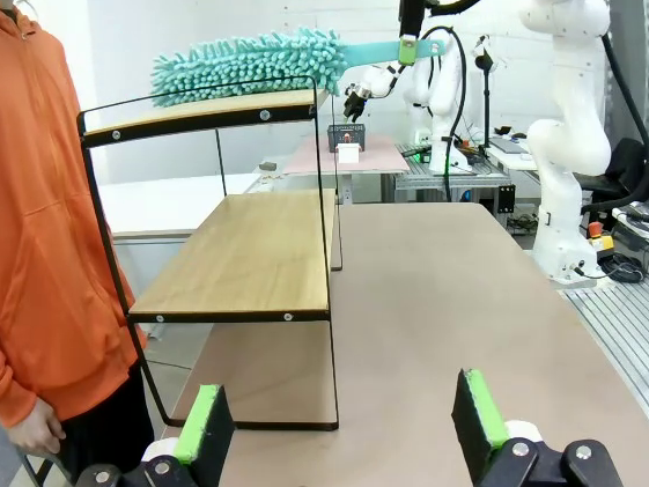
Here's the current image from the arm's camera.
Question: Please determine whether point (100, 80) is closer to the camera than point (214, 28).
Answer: yes

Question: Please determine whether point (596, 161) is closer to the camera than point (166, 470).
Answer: no

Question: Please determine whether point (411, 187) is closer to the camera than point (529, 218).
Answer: yes

